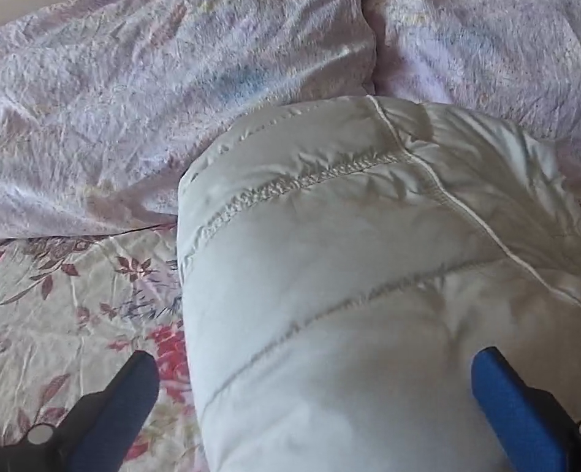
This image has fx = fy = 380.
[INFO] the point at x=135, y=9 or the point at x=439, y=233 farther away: The point at x=135, y=9
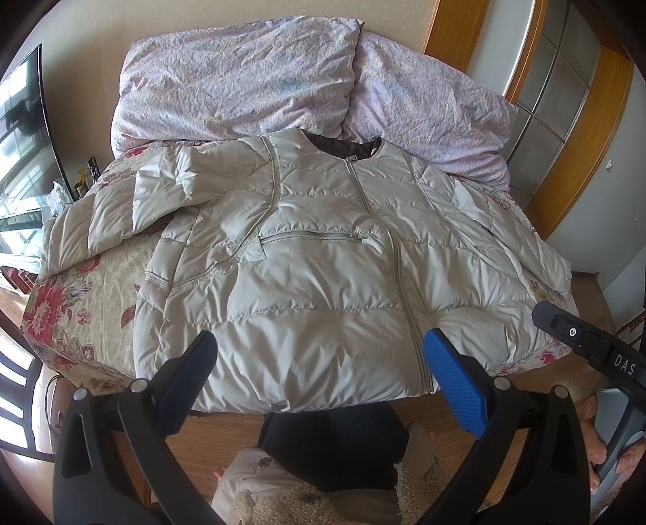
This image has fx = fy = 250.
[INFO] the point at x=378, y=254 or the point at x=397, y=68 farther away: The point at x=397, y=68
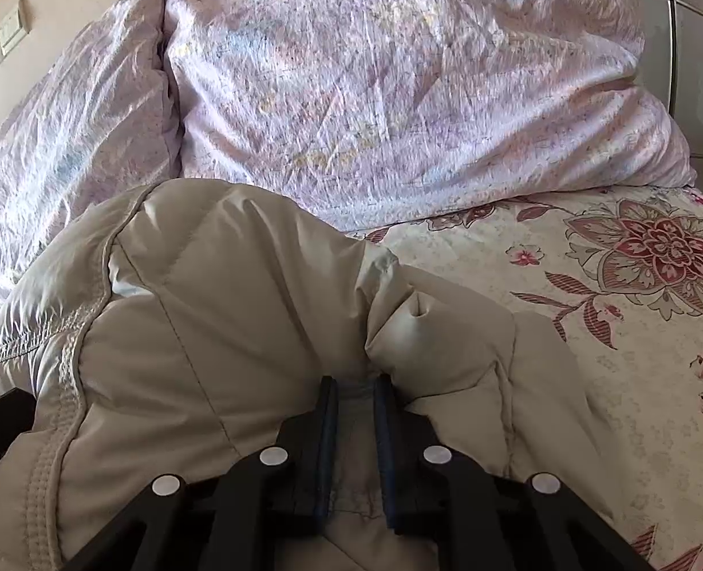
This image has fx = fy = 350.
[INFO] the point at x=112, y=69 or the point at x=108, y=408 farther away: The point at x=112, y=69
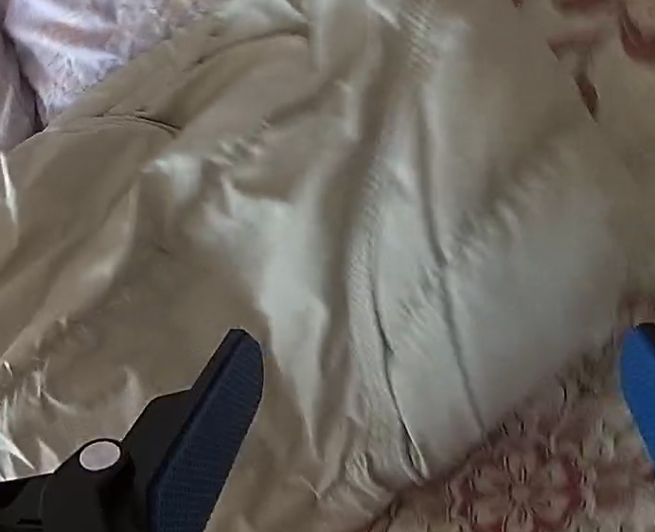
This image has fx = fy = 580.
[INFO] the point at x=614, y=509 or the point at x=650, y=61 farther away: The point at x=650, y=61
